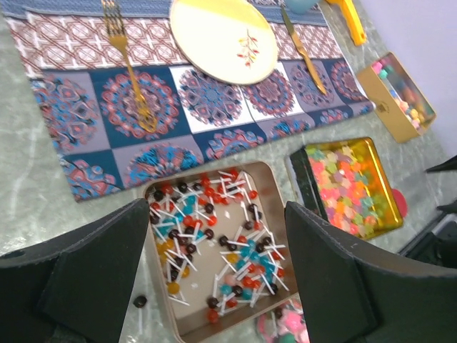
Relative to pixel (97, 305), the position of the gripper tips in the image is higher.
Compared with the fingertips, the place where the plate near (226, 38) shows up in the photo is higher.
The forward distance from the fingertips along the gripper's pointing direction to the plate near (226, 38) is 422mm.
